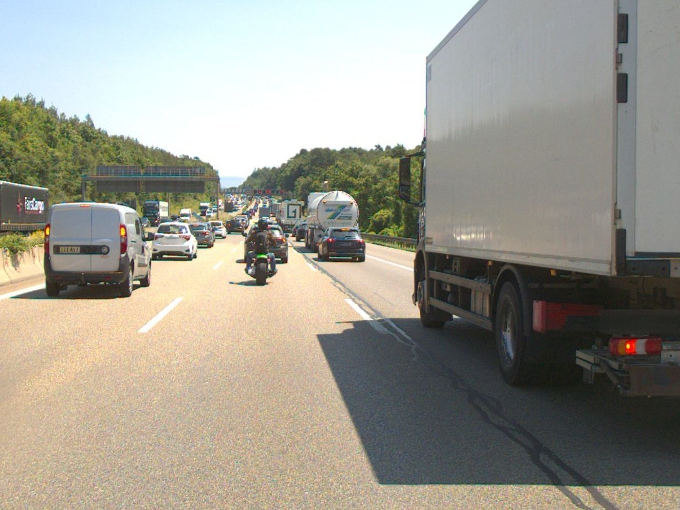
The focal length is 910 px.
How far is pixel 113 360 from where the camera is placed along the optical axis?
1008 centimetres

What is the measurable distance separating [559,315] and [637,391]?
3.11 feet

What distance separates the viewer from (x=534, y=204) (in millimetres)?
8226

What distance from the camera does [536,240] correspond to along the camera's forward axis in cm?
817

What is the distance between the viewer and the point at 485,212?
10.1 meters

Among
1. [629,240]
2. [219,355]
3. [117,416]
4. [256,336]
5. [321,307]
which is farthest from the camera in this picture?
[321,307]

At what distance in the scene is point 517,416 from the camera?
761cm

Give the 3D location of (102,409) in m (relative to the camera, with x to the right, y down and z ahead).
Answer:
(-1.96, 1.22, 7.45)

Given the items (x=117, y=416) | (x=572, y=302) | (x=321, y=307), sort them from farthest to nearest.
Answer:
(x=321, y=307) > (x=572, y=302) > (x=117, y=416)

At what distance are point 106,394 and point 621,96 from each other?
4959 mm

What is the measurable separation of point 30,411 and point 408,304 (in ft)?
37.0

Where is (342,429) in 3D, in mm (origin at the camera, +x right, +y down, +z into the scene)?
(20, 1258, 6974)

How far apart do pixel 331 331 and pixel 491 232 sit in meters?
4.04

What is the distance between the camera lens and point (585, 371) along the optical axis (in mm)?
8474

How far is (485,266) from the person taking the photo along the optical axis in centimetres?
1177

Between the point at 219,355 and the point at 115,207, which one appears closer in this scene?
the point at 219,355

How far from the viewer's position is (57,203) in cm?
1770

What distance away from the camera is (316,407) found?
25.4 feet

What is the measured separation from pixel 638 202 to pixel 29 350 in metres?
7.57

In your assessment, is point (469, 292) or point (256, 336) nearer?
point (469, 292)

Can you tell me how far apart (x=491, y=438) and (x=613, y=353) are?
109 centimetres

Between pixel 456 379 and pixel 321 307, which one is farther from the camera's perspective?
pixel 321 307

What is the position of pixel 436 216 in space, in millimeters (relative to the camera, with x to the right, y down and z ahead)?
(1353, -513, 12887)
